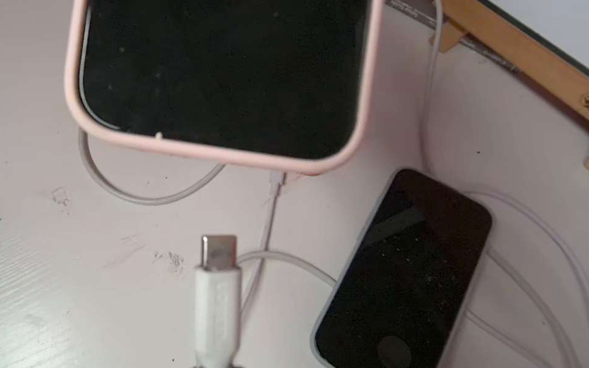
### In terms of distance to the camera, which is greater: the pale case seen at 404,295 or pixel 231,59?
the pale case seen at 404,295

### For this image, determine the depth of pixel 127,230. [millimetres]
about 307 millimetres

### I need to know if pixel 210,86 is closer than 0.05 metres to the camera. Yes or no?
no

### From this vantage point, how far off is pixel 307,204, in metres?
about 0.339 metres

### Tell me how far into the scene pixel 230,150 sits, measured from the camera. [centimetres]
about 9.4 centimetres

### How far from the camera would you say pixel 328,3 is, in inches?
about 3.7 inches

